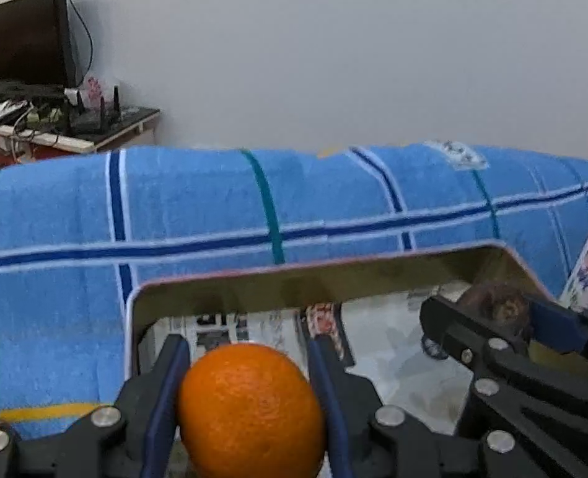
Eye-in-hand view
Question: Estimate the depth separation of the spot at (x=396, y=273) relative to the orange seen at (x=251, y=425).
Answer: 0.111 meters

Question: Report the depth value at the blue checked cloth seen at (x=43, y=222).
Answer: 0.163 meters

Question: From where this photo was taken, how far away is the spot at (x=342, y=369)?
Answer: 0.099 meters

